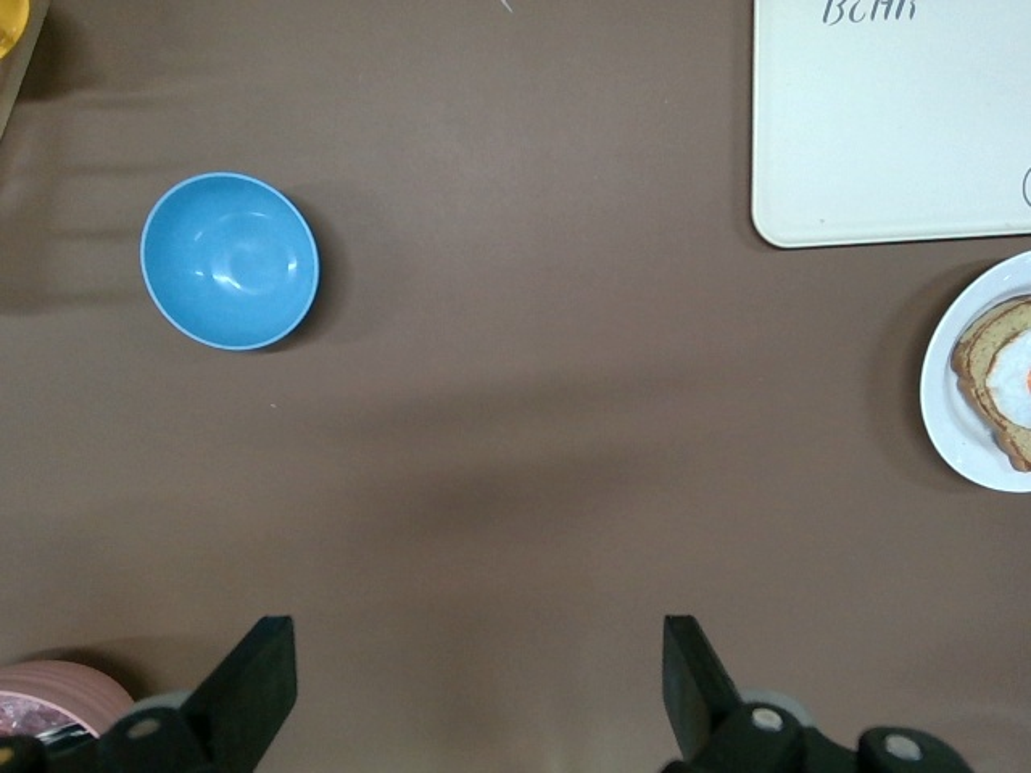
### The blue bowl: how wide? Answer in a sentence.
Width-wise, the blue bowl comes in at 13.1 cm.

### What depth would a depth sensor at the camera report for the blue bowl? Answer in a sentence.
The blue bowl is at a depth of 51.7 cm.

